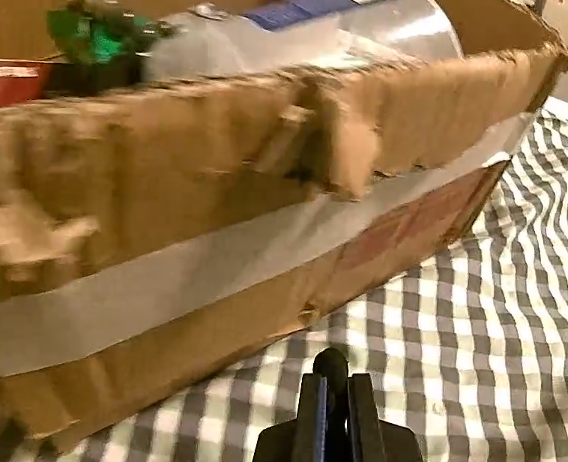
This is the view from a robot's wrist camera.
Determine whether the bottle at pixel [319, 30] or pixel [451, 364] is closer to the camera.
bottle at pixel [319, 30]
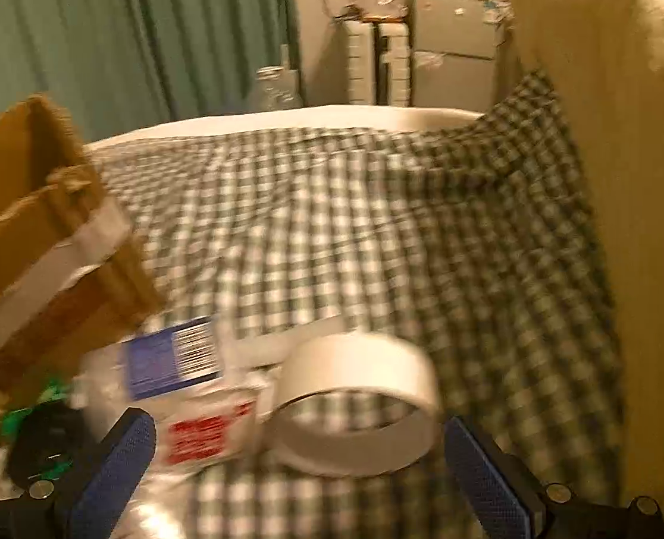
Determine whether pixel [238, 143] or the checked cloth at pixel [361, 220] is closer to the camera.
checked cloth at pixel [361, 220]
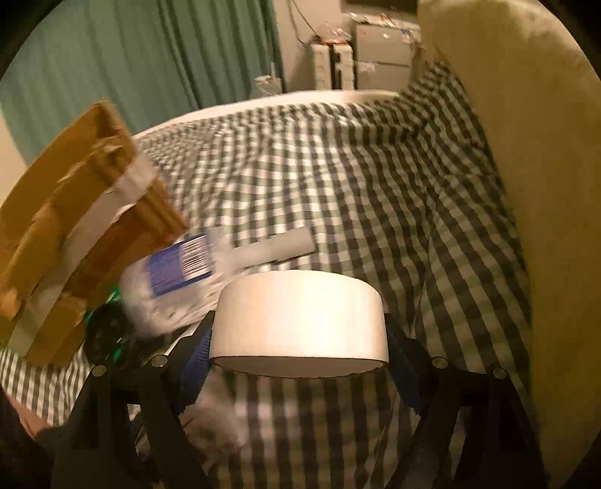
Determine whether pixel [402, 81] or pixel [122, 331] is closer to the camera.
pixel [122, 331]
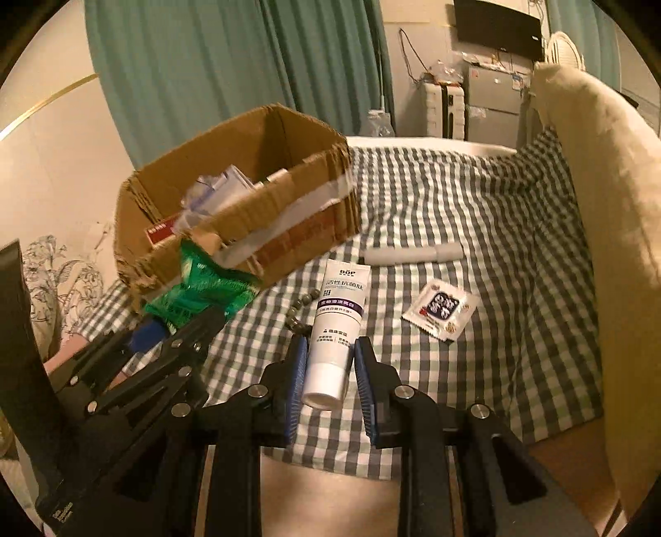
Determine whether the box at pixel [288, 231] or the checked cloth at pixel [474, 206] is closer to the camera.
box
